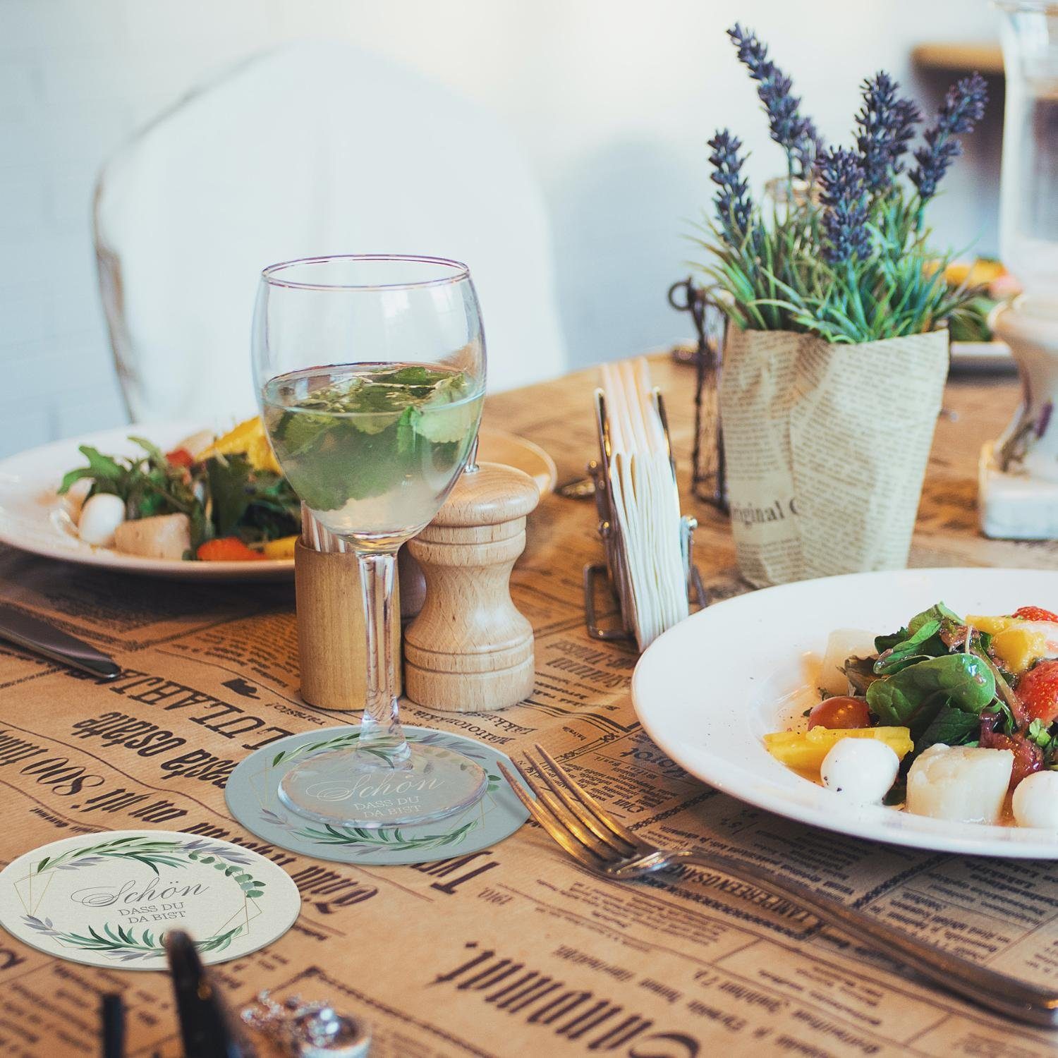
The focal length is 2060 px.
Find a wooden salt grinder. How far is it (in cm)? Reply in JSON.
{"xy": [472, 598], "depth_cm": 77.8}
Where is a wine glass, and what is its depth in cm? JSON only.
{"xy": [372, 479], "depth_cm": 67.7}
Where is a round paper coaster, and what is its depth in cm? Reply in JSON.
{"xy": [381, 840], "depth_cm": 67.6}
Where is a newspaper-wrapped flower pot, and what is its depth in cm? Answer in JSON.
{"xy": [827, 450], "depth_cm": 88.7}
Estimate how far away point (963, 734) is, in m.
0.693
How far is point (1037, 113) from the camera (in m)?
0.990
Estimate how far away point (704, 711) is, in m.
0.730
